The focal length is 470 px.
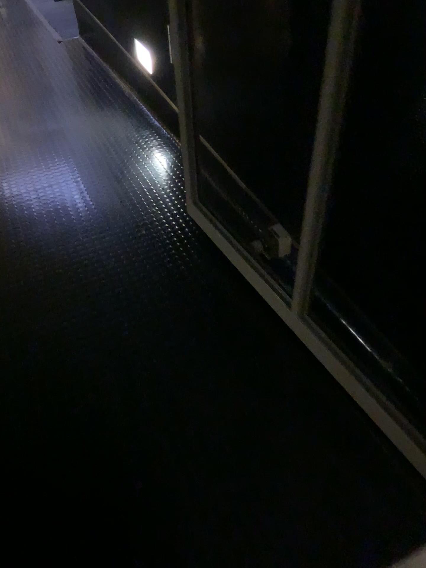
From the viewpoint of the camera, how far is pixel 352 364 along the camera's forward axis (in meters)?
1.27

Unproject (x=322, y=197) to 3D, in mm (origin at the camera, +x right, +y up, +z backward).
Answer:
(252, 185, -1081)

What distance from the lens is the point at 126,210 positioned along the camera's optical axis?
207 centimetres

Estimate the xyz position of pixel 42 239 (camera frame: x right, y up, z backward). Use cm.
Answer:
(-70, 16, -195)

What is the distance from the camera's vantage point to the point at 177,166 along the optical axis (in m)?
2.28

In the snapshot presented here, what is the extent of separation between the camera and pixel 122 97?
120 inches

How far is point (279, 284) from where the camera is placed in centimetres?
147

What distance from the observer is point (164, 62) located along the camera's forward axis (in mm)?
2664

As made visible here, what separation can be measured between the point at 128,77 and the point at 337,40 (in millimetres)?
2413

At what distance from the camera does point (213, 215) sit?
173 cm

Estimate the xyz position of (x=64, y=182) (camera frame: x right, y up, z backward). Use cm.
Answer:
(-72, 47, -230)

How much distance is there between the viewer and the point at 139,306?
5.32 ft

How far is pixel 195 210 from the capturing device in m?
1.77

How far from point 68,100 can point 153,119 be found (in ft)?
2.47
